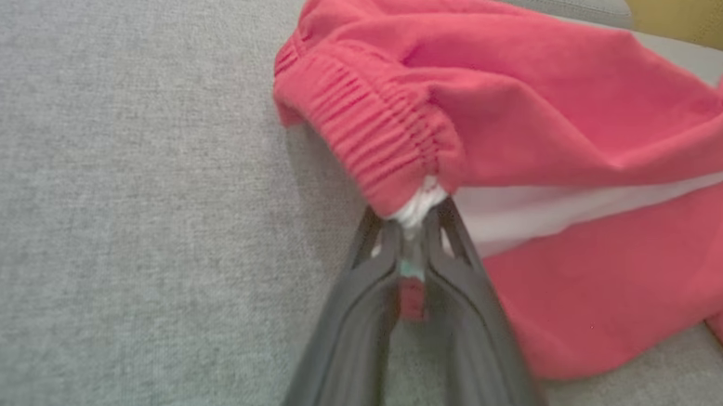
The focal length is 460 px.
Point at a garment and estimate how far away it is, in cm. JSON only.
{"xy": [443, 127], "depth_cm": 9.5}
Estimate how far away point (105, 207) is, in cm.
12.2
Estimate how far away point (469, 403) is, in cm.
6.1
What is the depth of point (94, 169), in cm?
13.0
